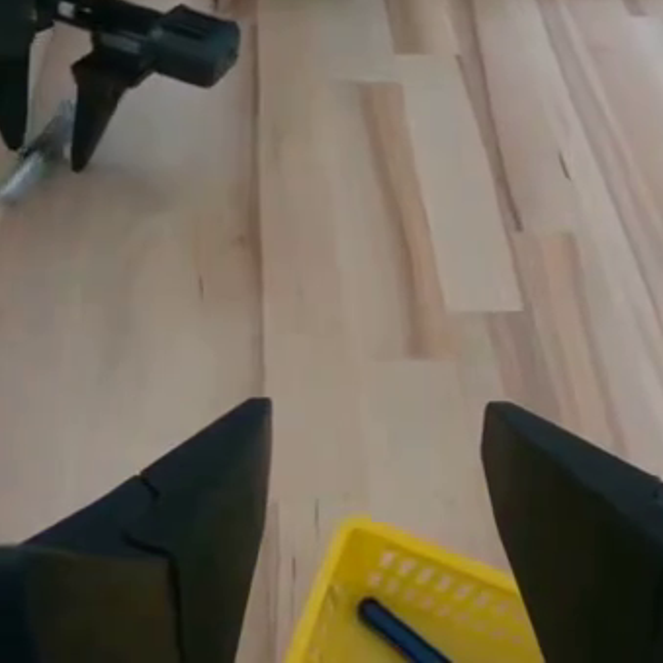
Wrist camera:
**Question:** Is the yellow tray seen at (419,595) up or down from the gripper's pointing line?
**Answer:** down

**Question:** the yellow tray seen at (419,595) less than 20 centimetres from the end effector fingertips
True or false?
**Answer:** true

